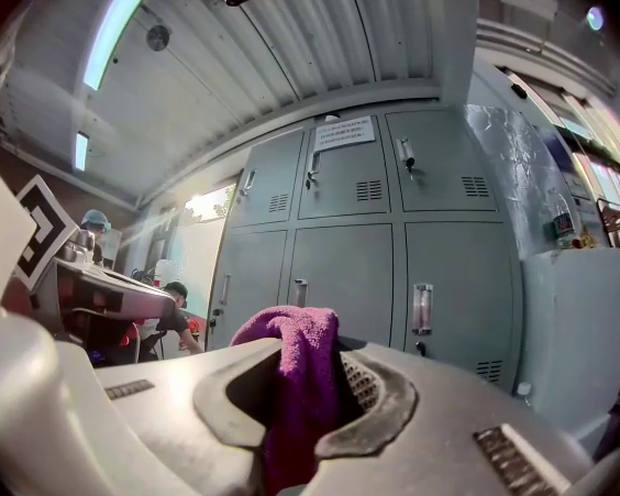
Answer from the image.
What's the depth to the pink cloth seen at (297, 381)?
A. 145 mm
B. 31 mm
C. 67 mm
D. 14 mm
C
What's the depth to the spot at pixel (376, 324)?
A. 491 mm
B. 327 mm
B
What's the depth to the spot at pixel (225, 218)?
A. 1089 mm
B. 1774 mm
B
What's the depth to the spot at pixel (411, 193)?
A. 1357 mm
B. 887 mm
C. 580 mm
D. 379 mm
D
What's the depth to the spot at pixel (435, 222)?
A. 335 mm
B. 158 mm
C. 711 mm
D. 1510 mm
A
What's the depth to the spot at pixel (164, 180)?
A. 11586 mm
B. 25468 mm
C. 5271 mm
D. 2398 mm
D
